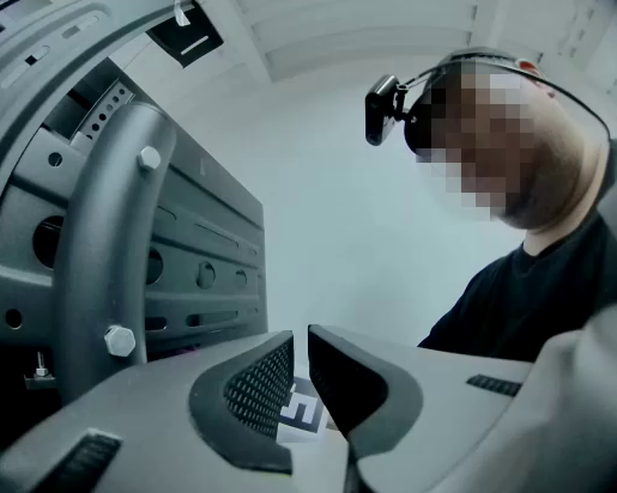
[INFO] the spot at x=366, y=318 depth value: 653 mm
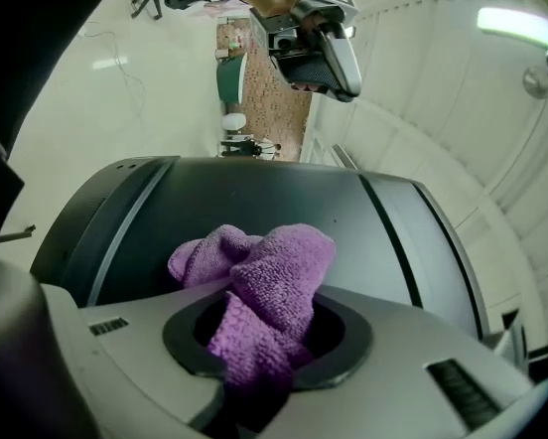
[INFO] the spot at x=285, y=140 depth value: 4381 mm
